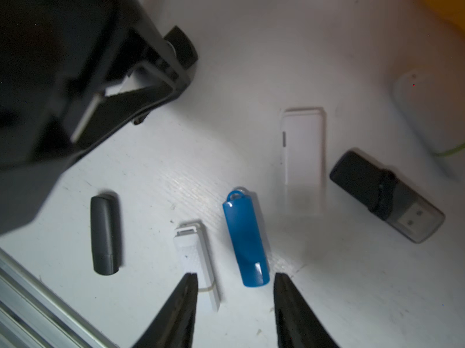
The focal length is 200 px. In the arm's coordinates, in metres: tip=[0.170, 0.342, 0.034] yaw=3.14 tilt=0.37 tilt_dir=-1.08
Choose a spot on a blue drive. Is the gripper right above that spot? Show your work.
Blue drive: at (240, 219)
Spot straight below the gripper: (236, 260)
Gap right in the picture: about 0.002 m
Gap up in the picture: about 0.024 m
Picture right, in the arm's axes = (cos(yaw), sin(yaw)) = (cos(3.14), sin(3.14)) = (-1.000, 0.002)
Picture up, in the arm's axes = (-sin(yaw), cos(yaw)) = (-0.002, -1.000)
Move = gap right * picture right + gap up * picture up = 0.002 * (-1.000, 0.002) + 0.024 * (-0.002, -1.000) = (-0.002, -0.024) m
New position = tip + move = (0.170, 0.342) + (-0.002, -0.024) = (0.168, 0.318) m
Length of the move = sqrt((-0.002)^2 + (-0.024)^2) = 0.024 m
Lined up (within 0.02 m)? 0.024 >= 0.02, so no
